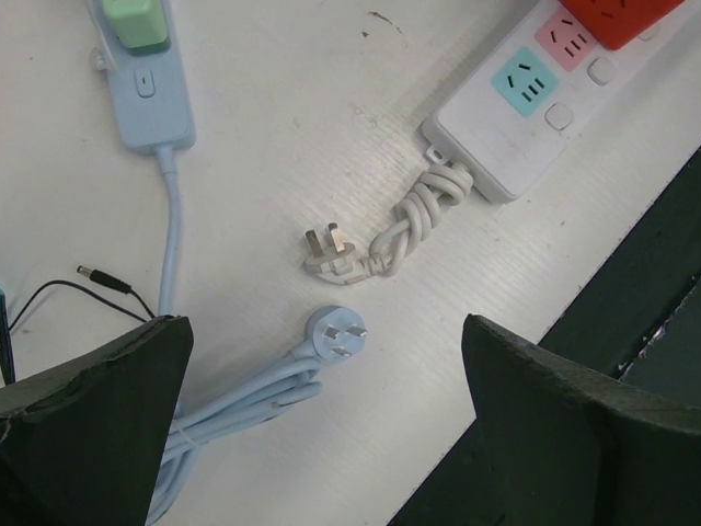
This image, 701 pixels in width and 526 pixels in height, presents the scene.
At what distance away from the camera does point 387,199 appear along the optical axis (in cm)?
32.4

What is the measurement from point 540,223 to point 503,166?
0.197 ft

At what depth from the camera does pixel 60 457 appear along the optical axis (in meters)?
0.078

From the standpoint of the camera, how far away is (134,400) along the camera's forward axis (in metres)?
0.107

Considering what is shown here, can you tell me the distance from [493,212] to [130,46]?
250mm

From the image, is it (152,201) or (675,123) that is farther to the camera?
(675,123)

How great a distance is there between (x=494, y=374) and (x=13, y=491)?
0.102 metres

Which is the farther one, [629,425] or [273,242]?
[273,242]

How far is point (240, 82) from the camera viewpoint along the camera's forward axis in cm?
31.5

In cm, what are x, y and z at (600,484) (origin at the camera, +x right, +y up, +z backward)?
(3.8, -3.4, -7.4)

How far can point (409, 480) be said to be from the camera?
0.326m

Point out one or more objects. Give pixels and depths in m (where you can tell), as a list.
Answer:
- bundled cord [336, 329]
- strip [514, 143]: 0.301 m
- green adapter [137, 22]: 0.250 m

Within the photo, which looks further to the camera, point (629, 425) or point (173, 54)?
point (173, 54)

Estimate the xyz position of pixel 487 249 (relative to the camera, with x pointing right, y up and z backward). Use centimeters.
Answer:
(9.4, 0.9, -33.1)

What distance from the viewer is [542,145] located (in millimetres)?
304

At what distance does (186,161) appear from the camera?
12.25 inches

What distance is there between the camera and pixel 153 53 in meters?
0.281

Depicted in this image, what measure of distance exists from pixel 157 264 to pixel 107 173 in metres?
0.068
